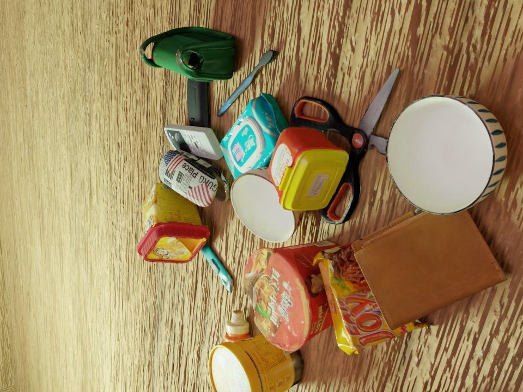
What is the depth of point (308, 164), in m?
0.59
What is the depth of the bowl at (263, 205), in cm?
72.1
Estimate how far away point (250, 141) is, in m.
0.72
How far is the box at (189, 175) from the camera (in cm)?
88.5
